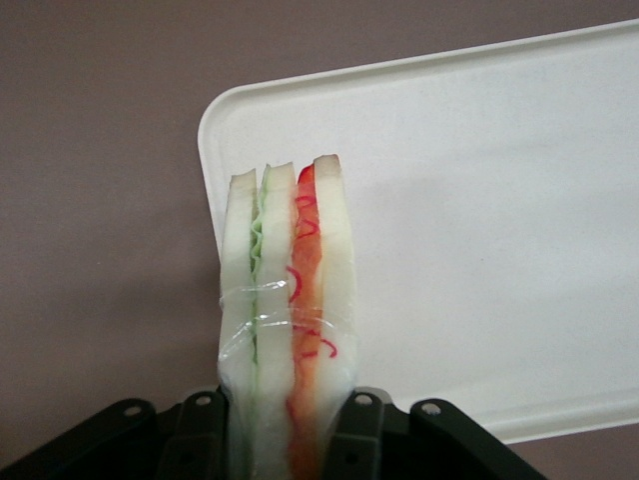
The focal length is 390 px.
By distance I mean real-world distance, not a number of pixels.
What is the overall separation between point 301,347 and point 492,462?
56 mm

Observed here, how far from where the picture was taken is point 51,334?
0.887ft

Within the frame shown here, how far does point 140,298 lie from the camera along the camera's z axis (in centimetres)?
26.8

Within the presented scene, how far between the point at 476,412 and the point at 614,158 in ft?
0.653

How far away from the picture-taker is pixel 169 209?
0.863 feet

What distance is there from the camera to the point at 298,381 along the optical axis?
111mm

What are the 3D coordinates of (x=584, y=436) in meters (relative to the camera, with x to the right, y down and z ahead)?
(0.190, 0.138, 0.279)

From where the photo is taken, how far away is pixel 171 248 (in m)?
0.265

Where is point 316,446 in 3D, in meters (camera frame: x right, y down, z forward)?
(-0.002, 0.055, 0.106)

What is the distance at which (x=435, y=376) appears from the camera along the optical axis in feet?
0.894

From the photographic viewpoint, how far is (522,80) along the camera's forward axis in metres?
0.255

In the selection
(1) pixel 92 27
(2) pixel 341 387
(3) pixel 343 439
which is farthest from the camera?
(1) pixel 92 27

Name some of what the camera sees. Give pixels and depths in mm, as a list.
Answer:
- sandwich (291,301): 121 mm

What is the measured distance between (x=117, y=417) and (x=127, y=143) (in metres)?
0.206

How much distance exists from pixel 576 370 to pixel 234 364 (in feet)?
0.872

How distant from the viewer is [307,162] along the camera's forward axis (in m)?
0.259

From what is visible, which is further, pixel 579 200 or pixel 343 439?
pixel 579 200
